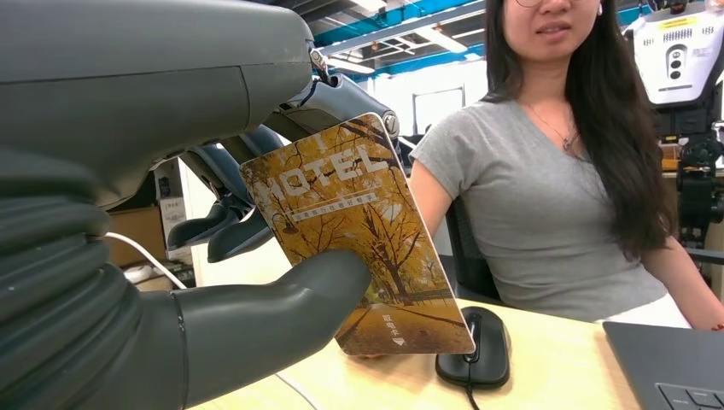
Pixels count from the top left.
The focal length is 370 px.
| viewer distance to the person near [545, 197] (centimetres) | 59.6 |
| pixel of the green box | not visible |
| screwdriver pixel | not in frame |
